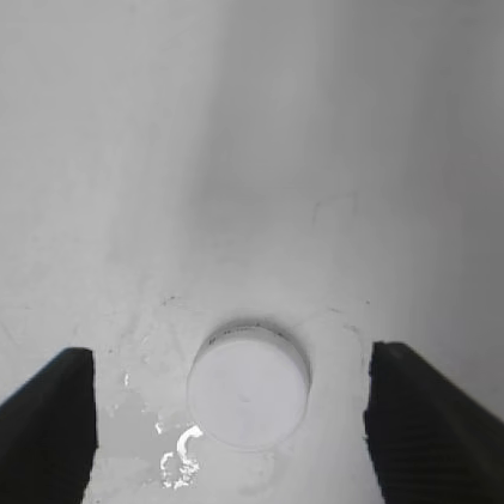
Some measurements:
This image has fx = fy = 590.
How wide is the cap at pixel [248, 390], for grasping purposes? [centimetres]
about 3.7 centimetres

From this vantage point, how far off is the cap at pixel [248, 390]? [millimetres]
about 179 millimetres

